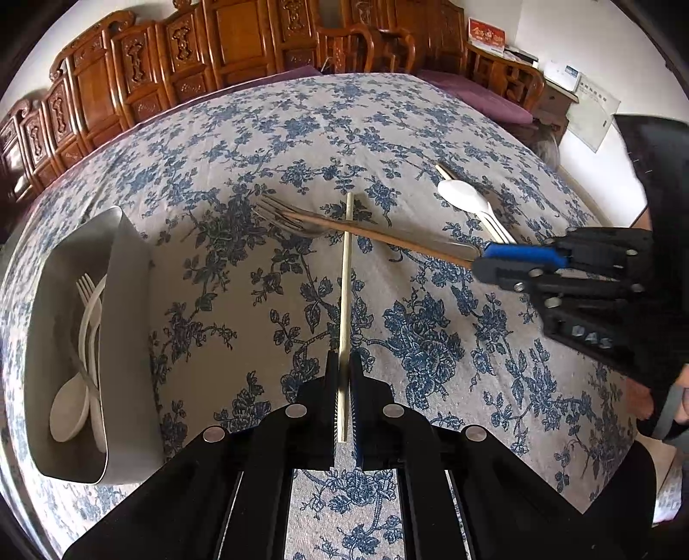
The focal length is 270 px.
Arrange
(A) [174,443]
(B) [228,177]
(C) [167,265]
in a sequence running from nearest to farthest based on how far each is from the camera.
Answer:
(A) [174,443] < (C) [167,265] < (B) [228,177]

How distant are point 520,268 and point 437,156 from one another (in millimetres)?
202

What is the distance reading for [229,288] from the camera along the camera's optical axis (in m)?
0.176

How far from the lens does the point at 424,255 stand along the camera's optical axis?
192 mm

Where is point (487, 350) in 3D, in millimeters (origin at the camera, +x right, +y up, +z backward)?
(95, -38, -156)

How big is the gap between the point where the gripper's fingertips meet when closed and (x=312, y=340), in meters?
0.035

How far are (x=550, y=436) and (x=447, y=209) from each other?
20.7 centimetres

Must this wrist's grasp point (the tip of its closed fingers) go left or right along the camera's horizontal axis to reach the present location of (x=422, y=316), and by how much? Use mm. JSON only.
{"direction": "right", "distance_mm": 51}

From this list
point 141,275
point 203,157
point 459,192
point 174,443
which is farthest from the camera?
point 203,157

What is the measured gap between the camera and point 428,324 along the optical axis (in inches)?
6.50

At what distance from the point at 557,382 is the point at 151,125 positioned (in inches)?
29.49

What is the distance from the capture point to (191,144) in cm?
29.3

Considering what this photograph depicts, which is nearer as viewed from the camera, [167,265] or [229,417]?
[229,417]

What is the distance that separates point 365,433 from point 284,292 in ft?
0.404

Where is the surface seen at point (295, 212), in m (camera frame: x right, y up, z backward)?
(-0.041, 0.068, -0.213)

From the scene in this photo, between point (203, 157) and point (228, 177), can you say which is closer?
point (228, 177)

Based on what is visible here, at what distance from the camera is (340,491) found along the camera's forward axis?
11.5 cm

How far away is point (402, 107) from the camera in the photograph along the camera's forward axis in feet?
1.137

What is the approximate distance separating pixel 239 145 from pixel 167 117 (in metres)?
0.327

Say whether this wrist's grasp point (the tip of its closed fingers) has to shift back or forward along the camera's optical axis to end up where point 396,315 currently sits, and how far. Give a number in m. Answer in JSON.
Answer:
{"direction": "forward", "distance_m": 0.037}

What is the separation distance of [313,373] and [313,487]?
0.068m

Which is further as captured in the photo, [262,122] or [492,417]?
[262,122]

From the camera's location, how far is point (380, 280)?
0.594ft

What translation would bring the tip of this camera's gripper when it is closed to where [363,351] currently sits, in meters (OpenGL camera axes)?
(0.012, 0.000, -0.026)

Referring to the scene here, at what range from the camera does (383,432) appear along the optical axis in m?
0.069

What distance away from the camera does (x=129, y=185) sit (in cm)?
25.4

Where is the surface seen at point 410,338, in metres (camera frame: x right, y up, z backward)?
(0.041, -0.028, -0.160)
